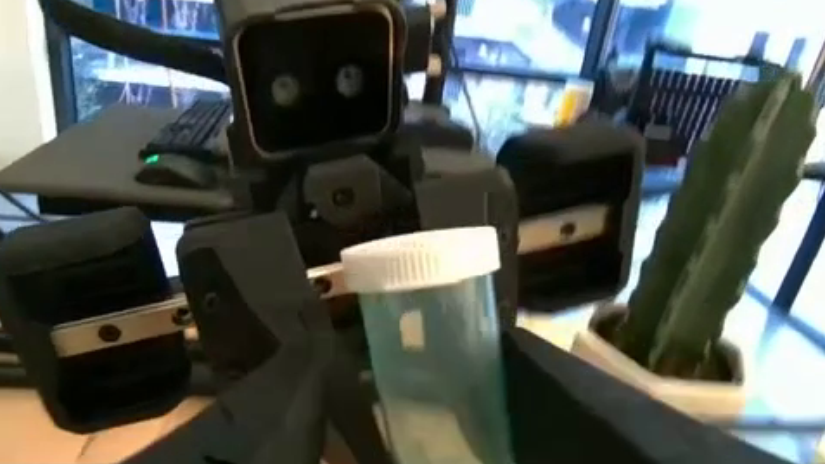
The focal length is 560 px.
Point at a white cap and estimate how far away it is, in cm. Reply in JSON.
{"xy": [421, 260], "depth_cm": 8.7}
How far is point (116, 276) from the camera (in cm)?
14.7
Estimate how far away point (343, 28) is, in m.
0.152
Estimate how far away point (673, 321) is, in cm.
41.6
